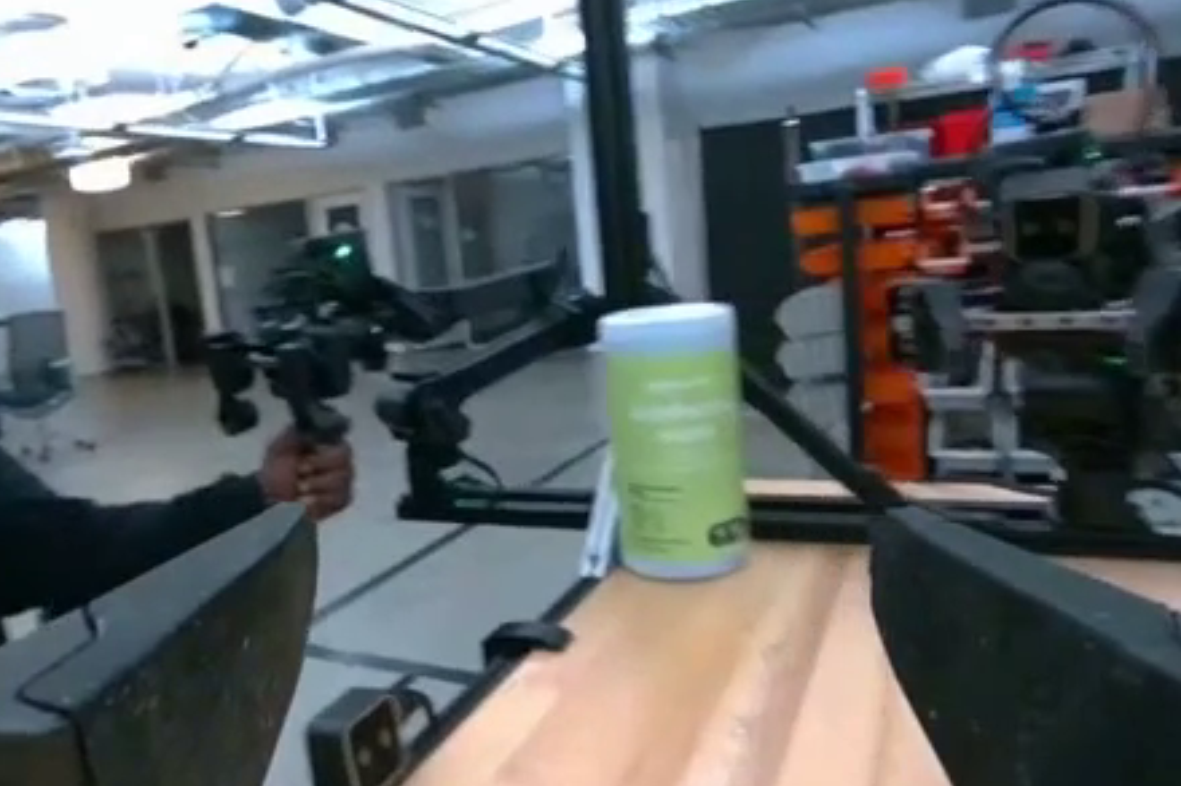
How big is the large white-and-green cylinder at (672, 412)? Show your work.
Actual size ≈ 21.0 cm
Edge pixels: (665, 307), (684, 578)
Apparent size = √((684 - 665)² + (578 - 307)²) = 272 px
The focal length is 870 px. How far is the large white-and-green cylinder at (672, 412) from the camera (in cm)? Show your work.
Depth = focal length · actual size / apparent size = 870 · 21.0 / 272 = 67.2 cm
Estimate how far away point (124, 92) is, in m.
5.398
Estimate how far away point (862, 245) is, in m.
2.414
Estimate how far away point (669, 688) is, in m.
0.525
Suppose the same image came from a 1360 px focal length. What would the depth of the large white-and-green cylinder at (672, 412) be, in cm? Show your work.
Depth = focal length · actual size / apparent size = 1360 · 21.0 / 272 = 105.0 cm
